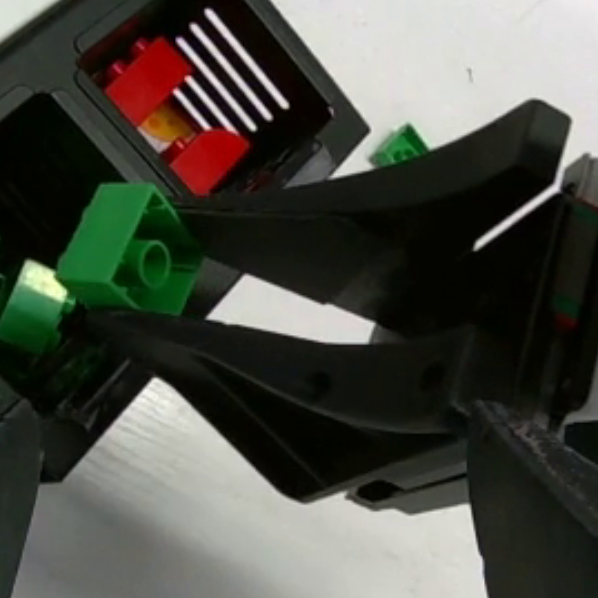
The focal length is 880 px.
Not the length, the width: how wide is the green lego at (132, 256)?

3.8 centimetres

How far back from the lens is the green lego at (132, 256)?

23.2 centimetres

